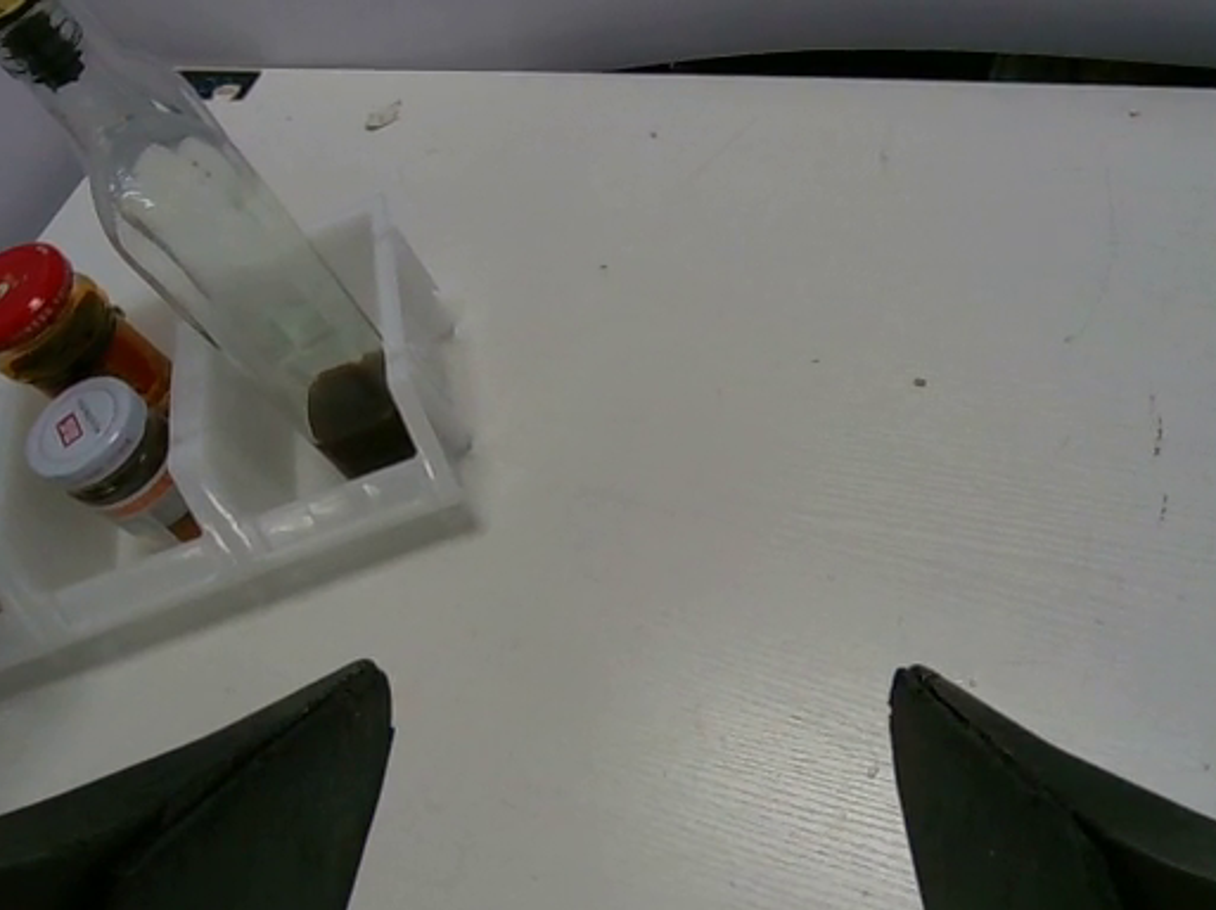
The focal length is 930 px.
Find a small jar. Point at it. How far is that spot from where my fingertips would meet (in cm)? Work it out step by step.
Where the fingertips would meet: at (639, 686), depth ≈ 14.9 cm
Small jar: at (96, 444), depth ≈ 45.0 cm
Ahead = object depth − fingertip depth = 45.0 − 14.9 = 30.1 cm
Right of the fingertips ≈ -27.9 cm
Down from the fingertips ≈ -8.4 cm
Total distance = √(ahead² + right² + down²) = √(30.1² + (-27.9)² + (-8.4)²) = 41.9 cm
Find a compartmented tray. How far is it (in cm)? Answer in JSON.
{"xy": [86, 591], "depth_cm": 48.2}
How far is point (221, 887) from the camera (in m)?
0.095
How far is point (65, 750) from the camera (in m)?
0.496
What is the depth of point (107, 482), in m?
0.457
